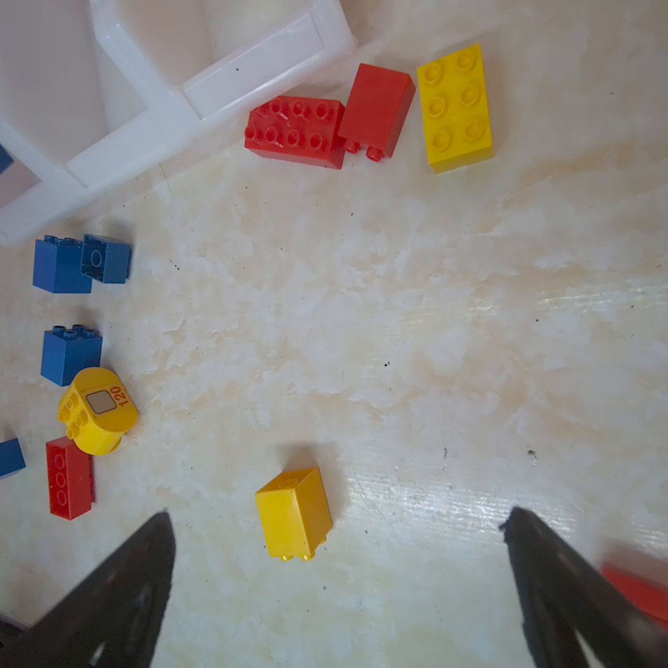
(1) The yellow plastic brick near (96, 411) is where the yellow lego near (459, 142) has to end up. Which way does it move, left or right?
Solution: left
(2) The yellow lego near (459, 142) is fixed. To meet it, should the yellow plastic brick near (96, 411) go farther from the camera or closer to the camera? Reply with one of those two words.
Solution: closer
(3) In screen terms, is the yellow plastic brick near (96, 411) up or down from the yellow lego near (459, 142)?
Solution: down
